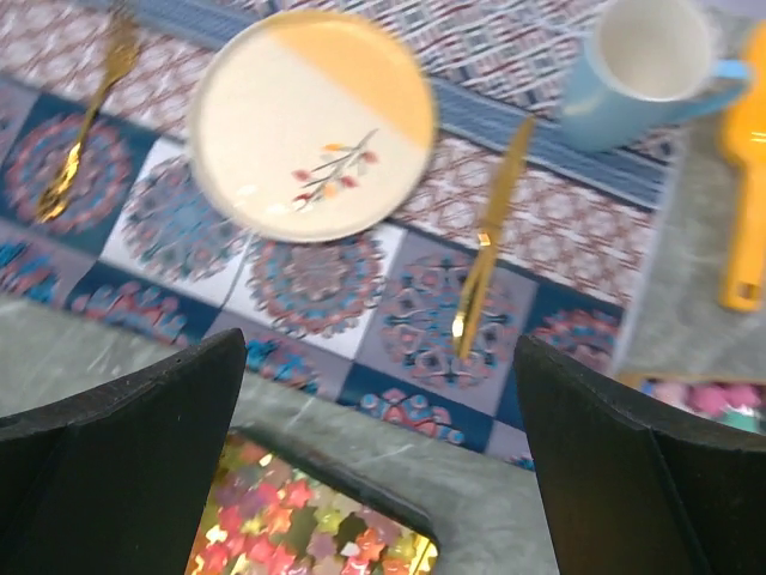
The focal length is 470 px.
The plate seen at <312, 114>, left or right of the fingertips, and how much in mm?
left 65
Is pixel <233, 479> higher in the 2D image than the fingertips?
no
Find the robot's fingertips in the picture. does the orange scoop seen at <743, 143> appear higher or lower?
higher
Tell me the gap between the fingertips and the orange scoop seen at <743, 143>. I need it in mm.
381
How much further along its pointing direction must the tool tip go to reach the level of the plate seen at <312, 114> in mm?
289
